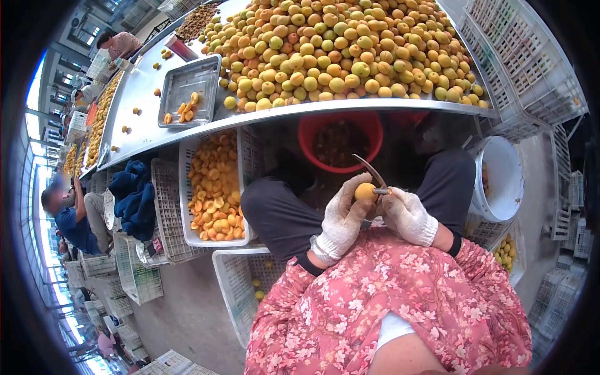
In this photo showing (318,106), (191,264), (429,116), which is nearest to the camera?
(318,106)

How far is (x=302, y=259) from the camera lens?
335 millimetres

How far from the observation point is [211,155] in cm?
77.0

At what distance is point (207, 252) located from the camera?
87.7 cm

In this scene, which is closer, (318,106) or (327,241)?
(327,241)

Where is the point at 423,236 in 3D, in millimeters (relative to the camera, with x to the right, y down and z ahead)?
(185, 79, 257)

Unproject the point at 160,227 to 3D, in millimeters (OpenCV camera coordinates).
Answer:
(-639, 178, 640)

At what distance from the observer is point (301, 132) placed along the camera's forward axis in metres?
0.66

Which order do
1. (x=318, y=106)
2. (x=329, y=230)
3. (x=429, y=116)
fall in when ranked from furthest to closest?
1. (x=429, y=116)
2. (x=318, y=106)
3. (x=329, y=230)

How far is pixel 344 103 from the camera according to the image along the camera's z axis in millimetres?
411

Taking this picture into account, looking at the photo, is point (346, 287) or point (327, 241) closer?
point (346, 287)

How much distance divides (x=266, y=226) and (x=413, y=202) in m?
0.34

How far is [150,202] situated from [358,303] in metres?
0.88

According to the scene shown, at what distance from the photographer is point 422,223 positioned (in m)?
0.25

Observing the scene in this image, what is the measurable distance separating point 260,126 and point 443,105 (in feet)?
2.66

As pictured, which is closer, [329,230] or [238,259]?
[329,230]

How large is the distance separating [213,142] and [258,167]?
0.846 ft

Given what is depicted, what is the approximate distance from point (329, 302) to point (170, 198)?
88.3cm

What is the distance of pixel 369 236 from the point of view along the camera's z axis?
1.123 feet

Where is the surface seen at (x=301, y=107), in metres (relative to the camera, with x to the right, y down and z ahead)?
(-0.015, -0.195, 0.443)

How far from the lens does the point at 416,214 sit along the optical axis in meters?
0.26

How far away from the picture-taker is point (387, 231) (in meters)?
0.35

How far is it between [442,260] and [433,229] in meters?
0.06
